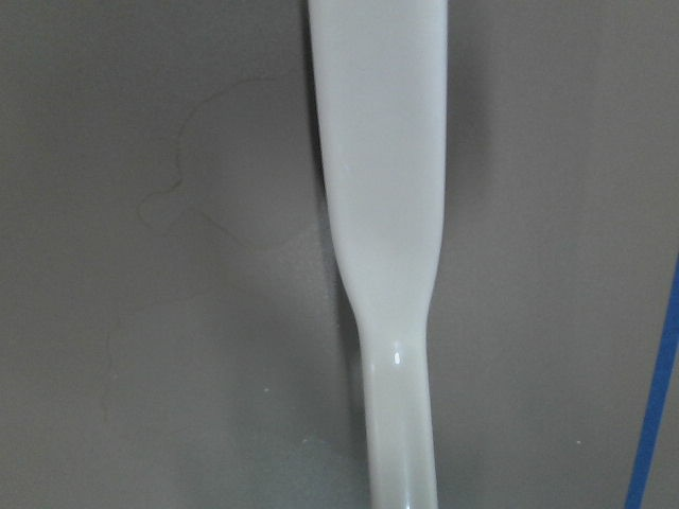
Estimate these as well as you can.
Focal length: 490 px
### From this vantage point, how far off is the surface at (590, 408) in cm? Roughly is fine.
26

### Range to the surface at (186, 449) in cm? Roughly is fine.
25

### How much is the distance from the surface at (333, 363) to the surface at (91, 460) in cm? Roughly is fine.
13

### For this image, determine the depth of the surface at (333, 363). Use cm. Roughly is fine.
24

### Compare the surface at (651, 459) with the surface at (624, 88): which one is closer to the camera?
surface at (624, 88)

### Which sits in front relative to the camera, the surface at (91, 460) or the surface at (306, 59)?
surface at (306, 59)

### Please compute the straight-line distance between the surface at (590, 408) and the surface at (306, 59). Use cm. Roughly is fine.
23

